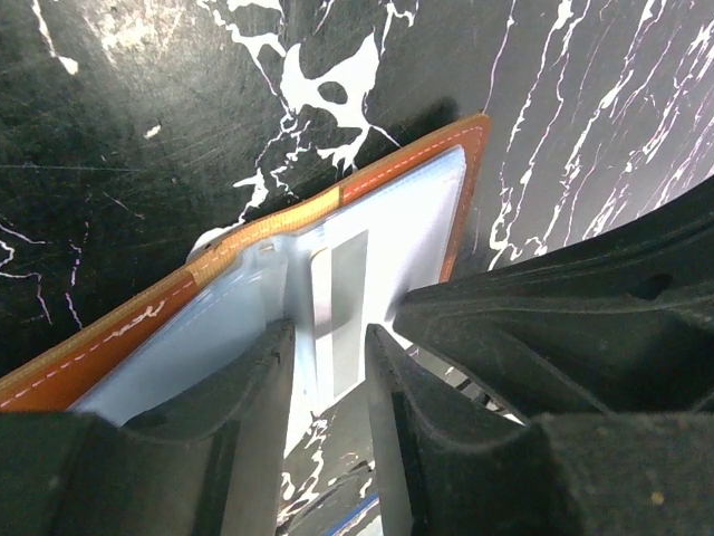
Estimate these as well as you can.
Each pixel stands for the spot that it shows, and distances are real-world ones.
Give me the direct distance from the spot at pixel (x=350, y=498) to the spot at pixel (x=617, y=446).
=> 341 mm
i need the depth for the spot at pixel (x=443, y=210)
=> 159 mm
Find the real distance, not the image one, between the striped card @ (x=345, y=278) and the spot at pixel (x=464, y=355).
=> 51 mm
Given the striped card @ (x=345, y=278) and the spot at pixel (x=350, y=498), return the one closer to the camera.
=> the striped card @ (x=345, y=278)
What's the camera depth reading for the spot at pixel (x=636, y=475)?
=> 32 mm
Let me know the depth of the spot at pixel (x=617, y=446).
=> 33 mm
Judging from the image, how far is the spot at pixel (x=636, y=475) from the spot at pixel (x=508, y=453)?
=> 10 mm
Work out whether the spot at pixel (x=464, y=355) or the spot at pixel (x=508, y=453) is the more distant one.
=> the spot at pixel (x=464, y=355)
